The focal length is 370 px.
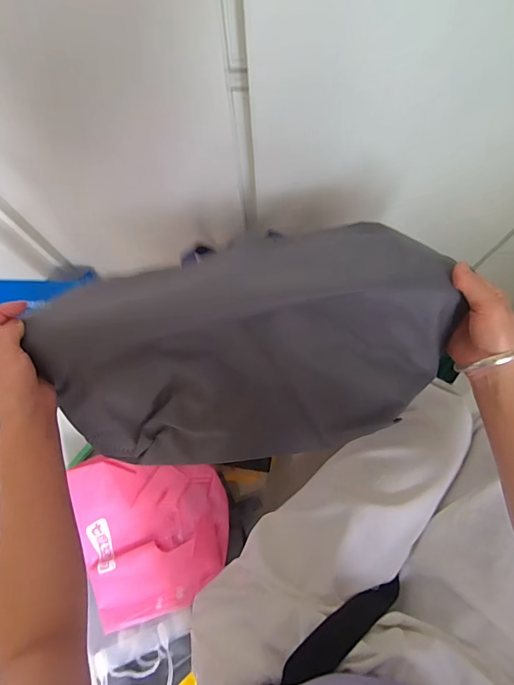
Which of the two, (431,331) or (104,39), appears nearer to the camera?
(431,331)

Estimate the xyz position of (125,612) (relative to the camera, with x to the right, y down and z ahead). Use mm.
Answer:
(-230, 471, 641)

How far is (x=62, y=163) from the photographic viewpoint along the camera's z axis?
1.755ft

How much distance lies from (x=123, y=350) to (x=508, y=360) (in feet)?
1.170

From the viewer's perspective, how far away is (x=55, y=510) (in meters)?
0.328

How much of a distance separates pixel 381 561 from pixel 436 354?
9.84 inches

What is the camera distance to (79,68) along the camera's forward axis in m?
0.448

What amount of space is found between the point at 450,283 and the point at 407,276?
4.0 centimetres

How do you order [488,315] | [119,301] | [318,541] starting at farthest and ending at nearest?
[318,541] → [119,301] → [488,315]

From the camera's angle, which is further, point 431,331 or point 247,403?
point 247,403

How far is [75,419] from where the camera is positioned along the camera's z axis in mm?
393

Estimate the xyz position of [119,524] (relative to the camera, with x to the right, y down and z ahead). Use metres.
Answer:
(-0.251, 0.334, 0.671)

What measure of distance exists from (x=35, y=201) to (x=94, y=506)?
1.754 ft

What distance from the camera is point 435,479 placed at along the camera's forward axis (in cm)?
42.9

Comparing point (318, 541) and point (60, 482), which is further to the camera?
point (318, 541)

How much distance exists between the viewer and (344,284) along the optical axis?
34.3 cm

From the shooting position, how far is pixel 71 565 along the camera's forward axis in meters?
0.324

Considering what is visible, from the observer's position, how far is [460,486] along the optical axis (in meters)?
0.428

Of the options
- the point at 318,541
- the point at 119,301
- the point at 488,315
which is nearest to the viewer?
the point at 488,315

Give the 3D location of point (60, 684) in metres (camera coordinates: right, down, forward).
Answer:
(-0.149, 0.259, 0.278)

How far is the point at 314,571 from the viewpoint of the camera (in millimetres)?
406

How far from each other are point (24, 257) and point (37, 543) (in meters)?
0.546

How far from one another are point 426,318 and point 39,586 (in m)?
0.400
